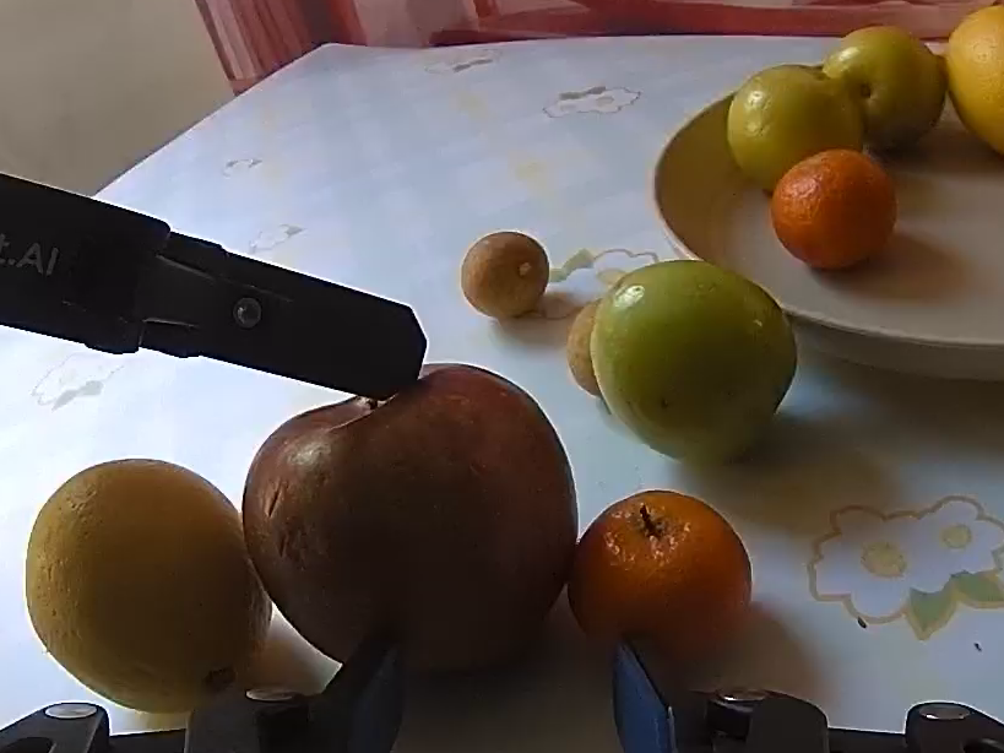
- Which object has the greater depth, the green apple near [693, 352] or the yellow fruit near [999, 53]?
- the yellow fruit
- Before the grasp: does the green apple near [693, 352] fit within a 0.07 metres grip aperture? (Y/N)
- Y
